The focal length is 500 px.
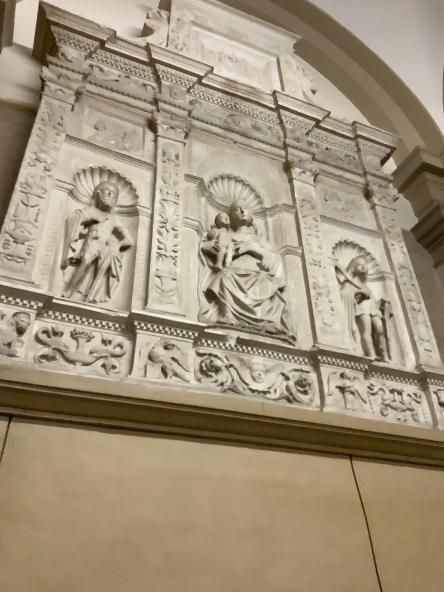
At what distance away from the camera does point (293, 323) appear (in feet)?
7.29

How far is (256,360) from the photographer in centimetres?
199

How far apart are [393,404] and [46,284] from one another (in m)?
1.52

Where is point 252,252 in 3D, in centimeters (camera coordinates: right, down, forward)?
(14, -20, 239)

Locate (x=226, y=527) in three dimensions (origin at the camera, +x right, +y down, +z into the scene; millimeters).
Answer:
(12, 719, 1547)

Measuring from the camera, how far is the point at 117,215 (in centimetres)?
221

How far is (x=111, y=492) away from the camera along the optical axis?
57.7 inches

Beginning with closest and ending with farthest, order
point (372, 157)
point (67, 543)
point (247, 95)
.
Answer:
1. point (67, 543)
2. point (247, 95)
3. point (372, 157)

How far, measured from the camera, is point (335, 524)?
170cm

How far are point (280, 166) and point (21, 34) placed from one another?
1.67 metres

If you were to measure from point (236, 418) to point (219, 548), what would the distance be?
1.30ft

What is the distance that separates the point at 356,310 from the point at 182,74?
1672 millimetres

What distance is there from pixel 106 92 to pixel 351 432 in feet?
6.71

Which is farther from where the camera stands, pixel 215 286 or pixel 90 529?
pixel 215 286

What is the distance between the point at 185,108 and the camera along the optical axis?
110 inches

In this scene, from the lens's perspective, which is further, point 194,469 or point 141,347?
point 141,347

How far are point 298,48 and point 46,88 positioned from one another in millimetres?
2469

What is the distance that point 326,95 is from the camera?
3.82 meters

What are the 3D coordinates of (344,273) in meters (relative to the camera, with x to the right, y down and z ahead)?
(0.63, -0.11, 2.59)

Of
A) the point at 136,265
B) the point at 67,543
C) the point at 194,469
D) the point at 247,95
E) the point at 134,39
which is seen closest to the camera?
the point at 67,543

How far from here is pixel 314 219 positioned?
272cm

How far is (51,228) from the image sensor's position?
199cm

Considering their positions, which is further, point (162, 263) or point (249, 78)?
point (249, 78)
